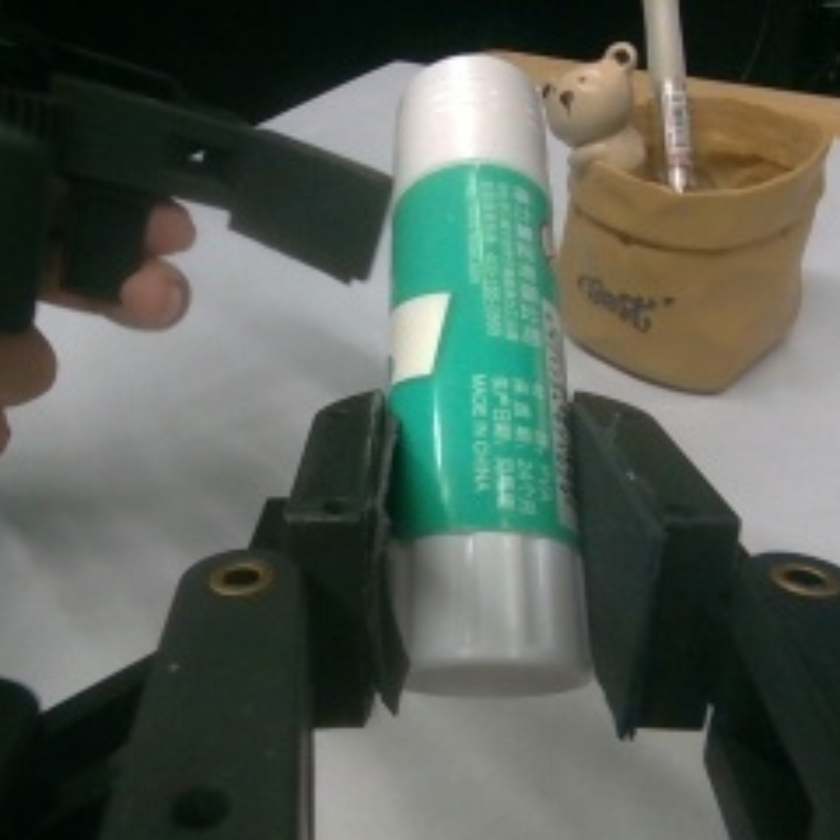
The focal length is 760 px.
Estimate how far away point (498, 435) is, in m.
0.08
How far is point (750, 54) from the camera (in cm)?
136.9
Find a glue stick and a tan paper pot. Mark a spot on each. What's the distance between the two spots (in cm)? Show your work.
Glue stick: pixel (481, 551), depth ≈ 7.5 cm
Tan paper pot: pixel (677, 260), depth ≈ 23.2 cm
Difference across the image ≈ 9.8 cm
Depth difference = 23.2 - 7.5 = 15.7 cm
Distance = sqrt(difference across the image^2 + depth difference^2) = sqrt(9.8^2 + 15.7^2) = 18.5 cm
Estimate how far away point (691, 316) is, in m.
0.24
